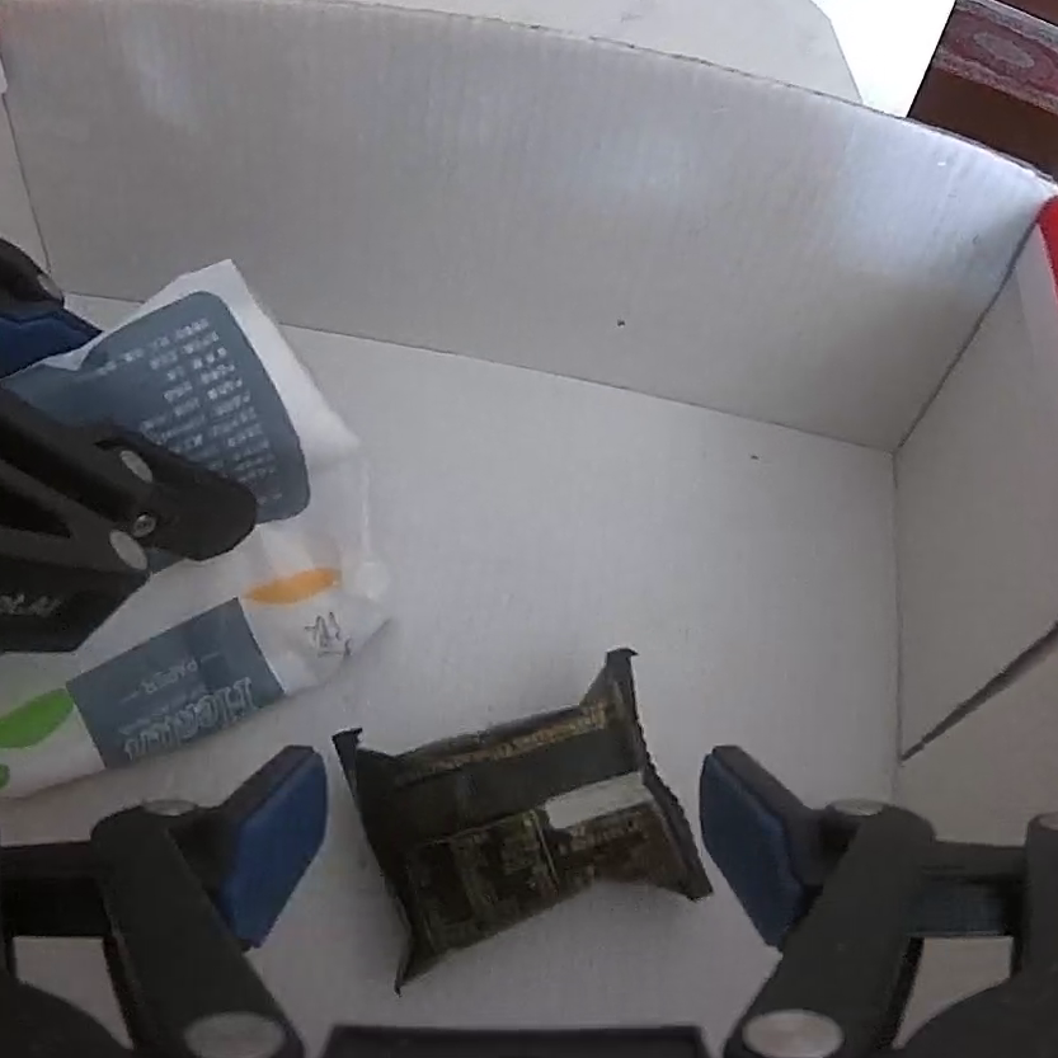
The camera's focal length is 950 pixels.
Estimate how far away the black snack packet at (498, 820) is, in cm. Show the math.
Physical span ≈ 5.8 cm
Opposite edges: (375, 857), (656, 774)
Span in pixels = sqrt((656 - 375)^2 + (857 - 774)^2) = 293 px
Depth = focal length * physical span / span in pixels = 950 * 5.8 / 293 = 18.8 cm
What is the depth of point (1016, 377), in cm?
19.5
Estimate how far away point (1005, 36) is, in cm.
209.6
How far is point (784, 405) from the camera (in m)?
0.266
